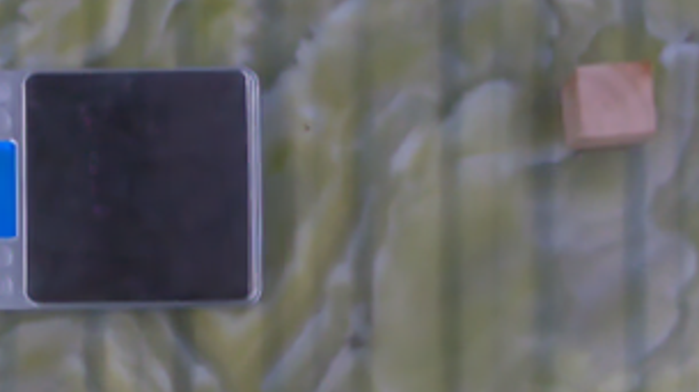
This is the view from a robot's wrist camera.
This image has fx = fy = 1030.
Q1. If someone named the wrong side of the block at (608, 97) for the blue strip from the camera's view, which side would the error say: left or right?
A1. Right

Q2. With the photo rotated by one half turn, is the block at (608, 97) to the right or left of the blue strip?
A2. Left

